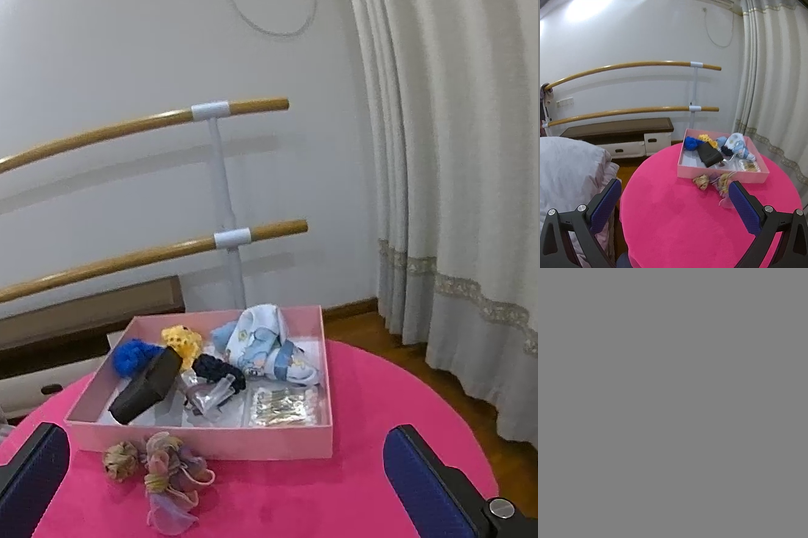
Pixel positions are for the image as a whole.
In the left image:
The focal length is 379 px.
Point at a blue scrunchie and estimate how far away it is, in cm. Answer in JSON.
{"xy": [130, 355], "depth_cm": 47.4}
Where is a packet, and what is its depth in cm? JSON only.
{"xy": [284, 406], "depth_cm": 36.3}
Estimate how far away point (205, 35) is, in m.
1.17
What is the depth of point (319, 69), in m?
1.30
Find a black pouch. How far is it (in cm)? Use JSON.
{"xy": [145, 394], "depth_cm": 34.5}
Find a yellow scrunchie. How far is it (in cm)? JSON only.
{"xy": [182, 339], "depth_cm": 49.6}
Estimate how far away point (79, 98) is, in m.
1.20
